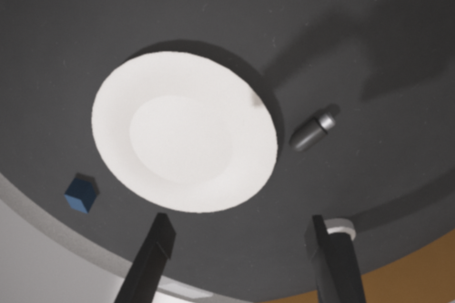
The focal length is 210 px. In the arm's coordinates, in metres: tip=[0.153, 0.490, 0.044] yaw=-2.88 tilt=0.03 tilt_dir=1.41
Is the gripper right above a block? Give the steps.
Block: at (80, 195)
Where the gripper would land: (244, 131)
Gap right in the picture ≈ -0.253 m
Gap up in the picture ≈ -0.093 m
Picture right, in the arm's axes = (cos(yaw), sin(yaw)) = (cos(-2.88), sin(-2.88)) = (-0.966, -0.259)
Picture up, in the arm's axes = (-sin(yaw), cos(yaw)) = (0.259, -0.966)
Move = gap right × picture right + gap up × picture up = -0.253 × (-0.966, -0.259) + (-0.093) × (0.259, -0.966) = (0.220, 0.155) m
Goal = tip + move = (0.153, 0.490) + (0.220, 0.155) = (0.373, 0.645) m
Length of the move = √(0.220² + 0.155²) = 0.269 m
Lined up (within 0.02 m)? 0.269 ≥ 0.02, so no
